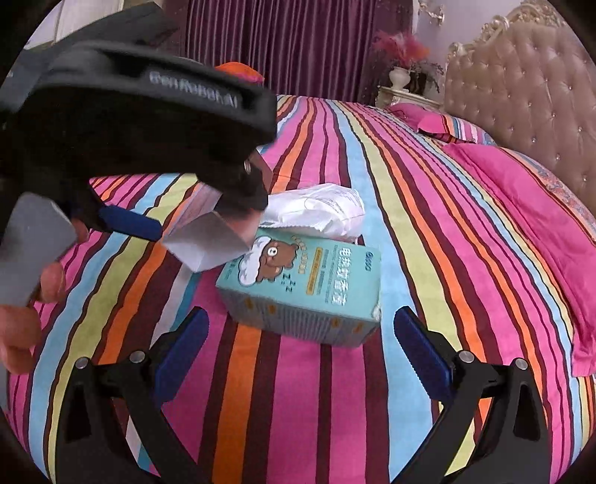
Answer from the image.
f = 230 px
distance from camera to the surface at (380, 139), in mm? 511 mm
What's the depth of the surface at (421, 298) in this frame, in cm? 16.7 cm
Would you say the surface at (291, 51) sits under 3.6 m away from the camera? yes
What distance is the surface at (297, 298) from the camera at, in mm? 109 mm
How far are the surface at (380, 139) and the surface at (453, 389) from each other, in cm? 57.2 cm
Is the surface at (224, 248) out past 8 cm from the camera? yes
